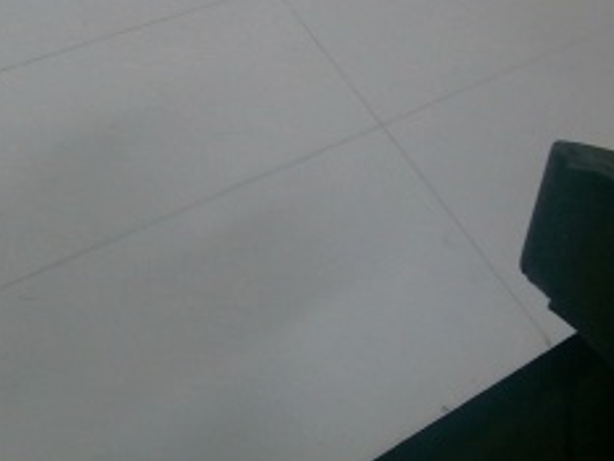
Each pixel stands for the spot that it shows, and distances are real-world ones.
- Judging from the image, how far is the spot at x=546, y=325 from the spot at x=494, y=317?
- 2.0cm
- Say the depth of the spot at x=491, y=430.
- 20.8cm
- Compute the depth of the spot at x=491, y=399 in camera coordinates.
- 21.3cm
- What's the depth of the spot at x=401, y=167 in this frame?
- 24.9cm
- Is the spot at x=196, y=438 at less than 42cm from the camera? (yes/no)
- yes
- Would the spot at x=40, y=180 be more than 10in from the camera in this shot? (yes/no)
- no
